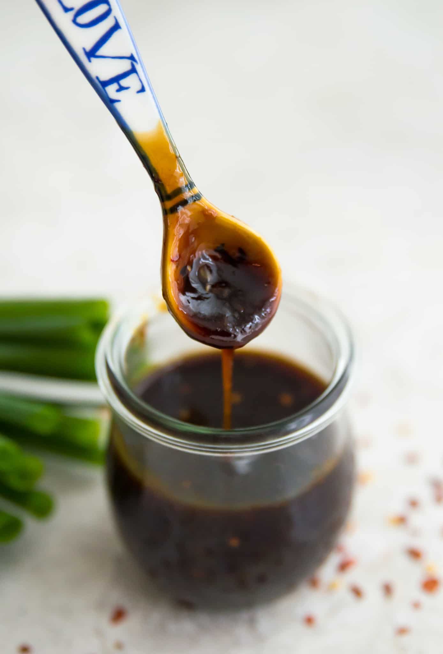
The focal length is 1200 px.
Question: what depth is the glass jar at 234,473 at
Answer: It's roughly 32 cm from the lens.

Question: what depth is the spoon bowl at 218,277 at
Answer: It's roughly 31 cm from the lens.

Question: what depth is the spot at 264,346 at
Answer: It's roughly 37 cm from the lens.

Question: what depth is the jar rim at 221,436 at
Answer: It's roughly 30 cm from the lens.

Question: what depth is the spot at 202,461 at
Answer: It's roughly 32 cm from the lens.

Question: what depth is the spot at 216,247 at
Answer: It's roughly 31 cm from the lens.

